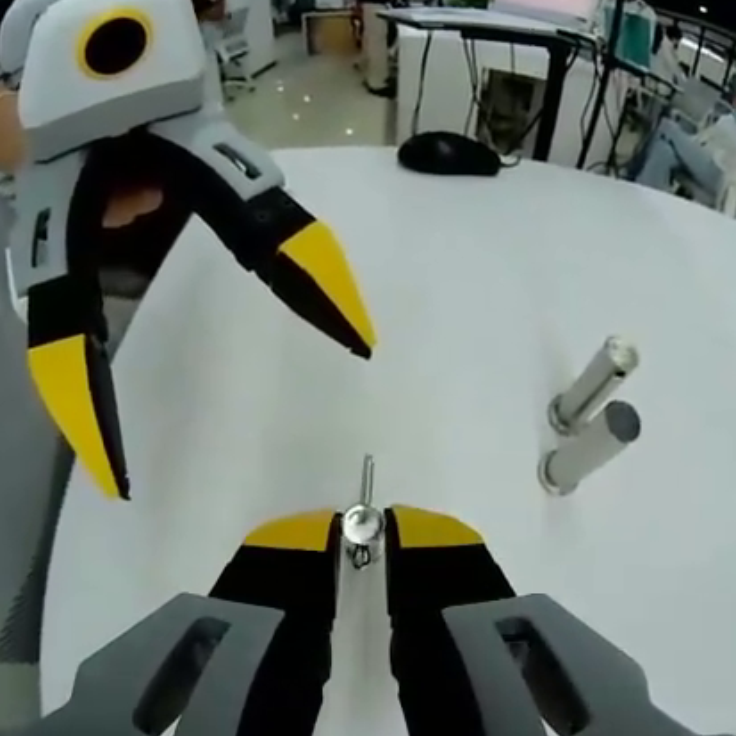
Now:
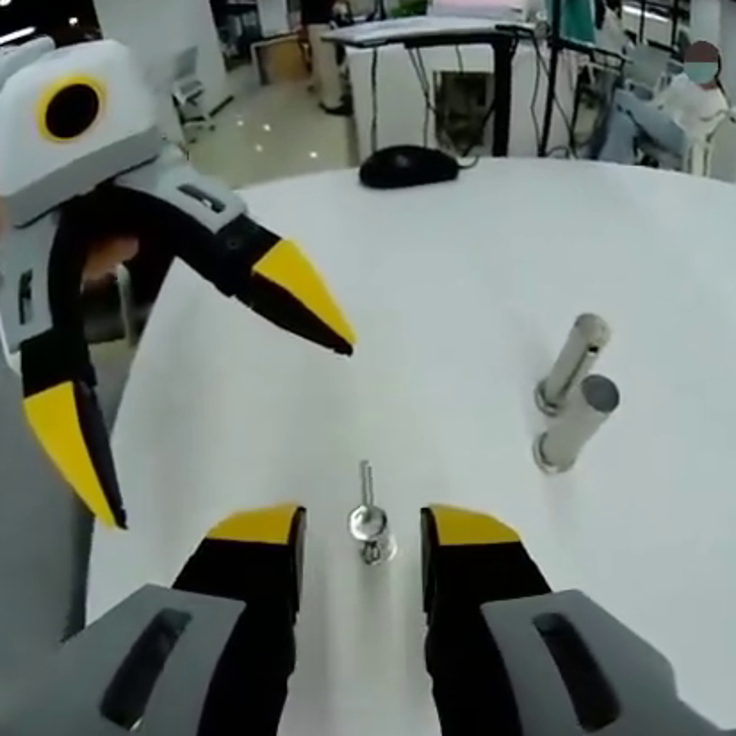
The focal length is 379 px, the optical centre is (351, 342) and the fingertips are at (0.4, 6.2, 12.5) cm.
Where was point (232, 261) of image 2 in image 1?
[258, 235]
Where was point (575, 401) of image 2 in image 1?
[595, 425]
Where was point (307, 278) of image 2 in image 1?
[335, 268]
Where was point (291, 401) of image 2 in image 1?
[300, 385]
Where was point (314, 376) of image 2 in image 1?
[325, 363]
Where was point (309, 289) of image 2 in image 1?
[335, 281]
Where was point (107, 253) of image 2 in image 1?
[130, 203]
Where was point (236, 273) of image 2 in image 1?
[260, 248]
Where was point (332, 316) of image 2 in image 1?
[355, 313]
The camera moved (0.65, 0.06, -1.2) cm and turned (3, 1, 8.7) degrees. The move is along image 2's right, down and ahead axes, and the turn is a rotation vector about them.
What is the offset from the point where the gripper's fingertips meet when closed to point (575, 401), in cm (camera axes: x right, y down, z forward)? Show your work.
Same point in image 1: (595, 425)
Lens distortion: too large to triangulate
Depth ≈ 13.9 cm
Right of the camera ≈ 9.5 cm
Down from the camera ≈ 2.5 cm
Offset = (right, down, depth) - fingertips = (9.5, 2.5, 13.9) - (0.4, 6.2, 12.5) = (9.1, -3.7, 1.4) cm
Between the fingers? no
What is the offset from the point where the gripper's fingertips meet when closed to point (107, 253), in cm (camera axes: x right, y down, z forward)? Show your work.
Same point in image 1: (130, 203)
Lens distortion: too large to triangulate
Depth ≈ 14.2 cm
Right of the camera ≈ -11.0 cm
Down from the camera ≈ -4.0 cm
Offset = (right, down, depth) - fingertips = (-11.0, -4.0, 14.2) - (0.4, 6.2, 12.5) = (-11.4, -10.2, 1.7) cm
Between the fingers? no
